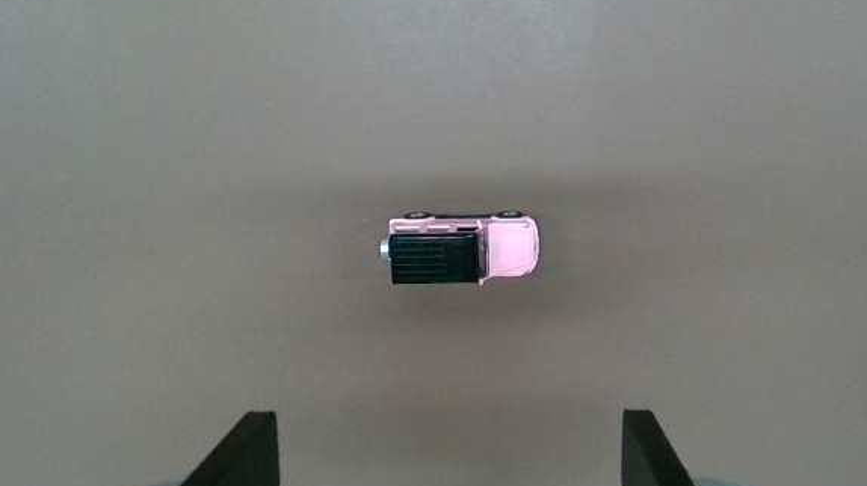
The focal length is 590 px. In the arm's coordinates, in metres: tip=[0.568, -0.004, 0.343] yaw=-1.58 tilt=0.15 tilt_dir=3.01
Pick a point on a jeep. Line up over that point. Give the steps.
Jeep: at (461, 251)
Going straight down, the gripper lands at: (482, 178)
Gap right in the image ≈ -0.017 m
Gap up in the image ≈ -0.048 m
Image right, in the arm's axes = (cos(yaw), sin(yaw)) = (cos(-1.58), sin(-1.58)) = (-0.009, -1.000)
Image up, in the arm's axes = (-sin(yaw), cos(yaw)) = (1.000, -0.009)
Move = gap right × image right + gap up × image up = -0.017 × (-0.009, -1.000) + (-0.048) × (1.000, -0.009) = (-0.048, 0.017) m
Goal = tip + move = (0.568, -0.004) + (-0.048, 0.017) = (0.520, 0.013) m
Length of the move = √((-0.048)² + 0.017²) = 0.051 m
Lined up already (within 0.02 m)? 0.051 ≥ 0.02, so no
